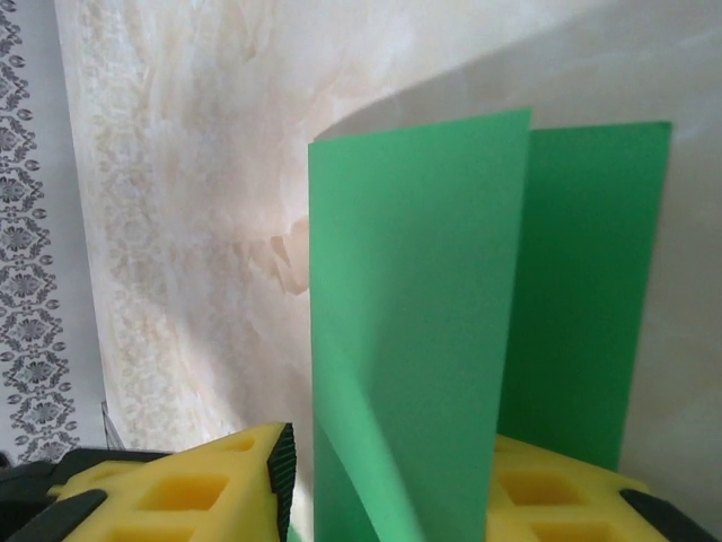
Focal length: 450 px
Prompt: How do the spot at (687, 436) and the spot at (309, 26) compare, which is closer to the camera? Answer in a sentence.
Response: That would be the spot at (687, 436).

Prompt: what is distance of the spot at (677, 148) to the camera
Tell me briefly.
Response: 64 millimeters.

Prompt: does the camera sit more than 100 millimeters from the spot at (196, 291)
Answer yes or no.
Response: yes

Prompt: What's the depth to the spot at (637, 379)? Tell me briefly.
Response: Depth: 72 millimeters.

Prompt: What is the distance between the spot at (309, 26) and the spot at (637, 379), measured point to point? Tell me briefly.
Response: Around 123 millimeters.

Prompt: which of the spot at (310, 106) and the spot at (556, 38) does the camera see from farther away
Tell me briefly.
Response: The spot at (310, 106), by depth.

